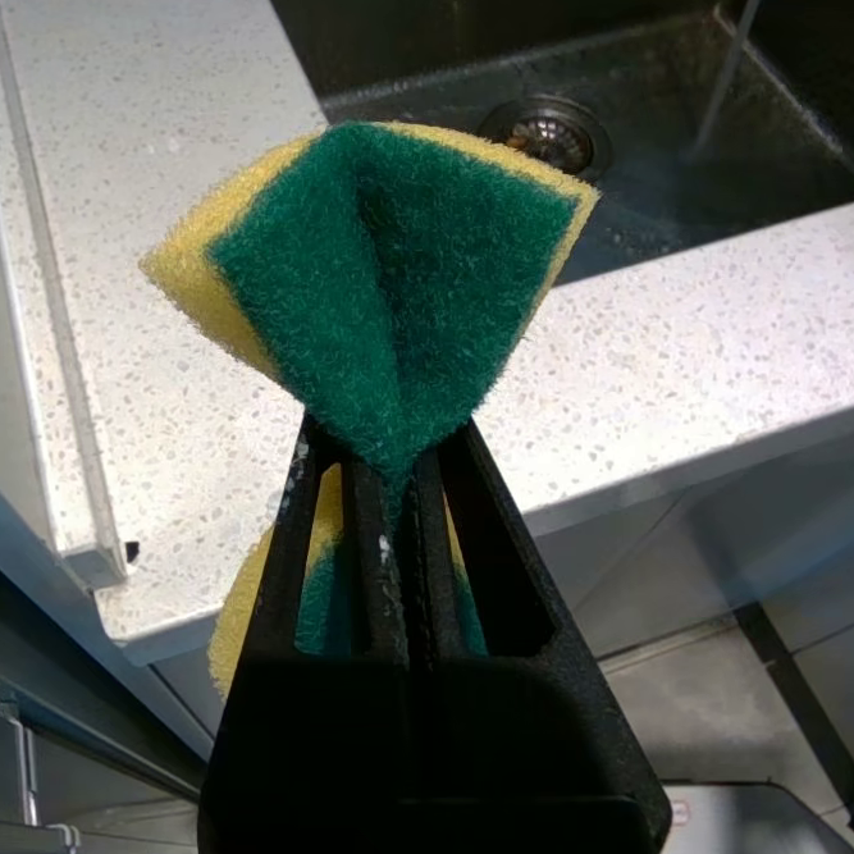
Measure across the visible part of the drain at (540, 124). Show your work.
True size ~ 11.1 cm
Edge pixels: (498, 106), (609, 154)
Size in the image = sqrt((609 - 498)**2 + (154 - 106)**2) = 121 px
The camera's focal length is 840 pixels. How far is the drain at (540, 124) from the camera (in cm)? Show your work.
Depth = focal length * true size / size in the image = 840 * 11.1 / 121 = 77.1 cm
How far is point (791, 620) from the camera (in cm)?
100.4
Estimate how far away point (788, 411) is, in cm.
35.6
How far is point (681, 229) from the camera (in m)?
0.697
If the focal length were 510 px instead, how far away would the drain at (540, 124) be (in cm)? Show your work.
Depth = focal length * true size / size in the image = 510 * 11.1 / 121 = 46.8 cm
